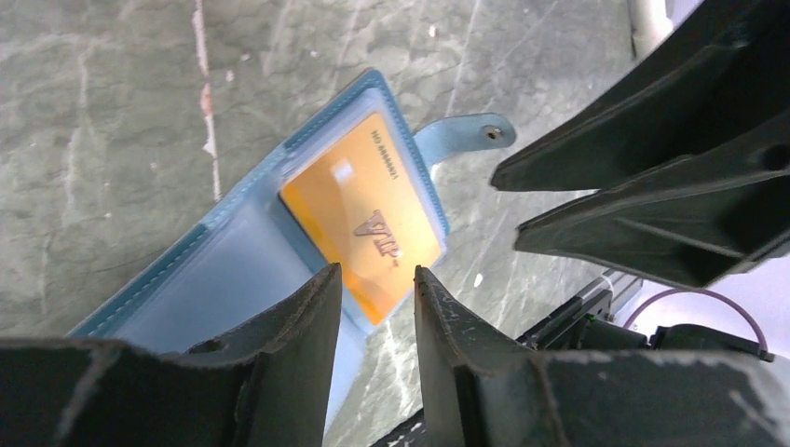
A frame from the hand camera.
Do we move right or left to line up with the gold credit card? Left
